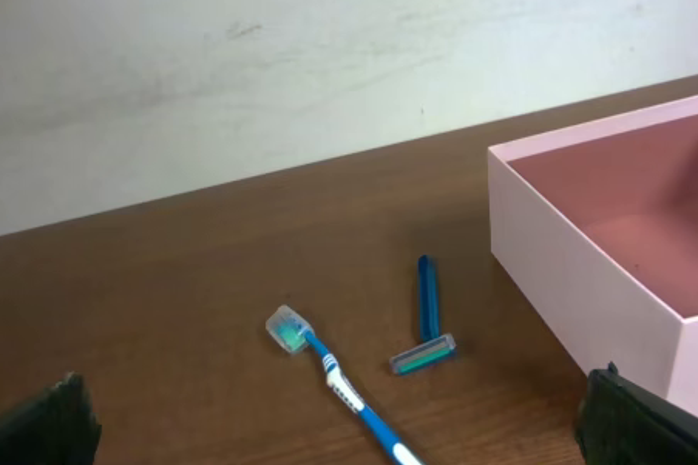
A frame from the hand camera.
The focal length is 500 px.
- How far would the fingers have to move in a straight line to touch the blue toothbrush? (in metres) Just the number.
= 0.27
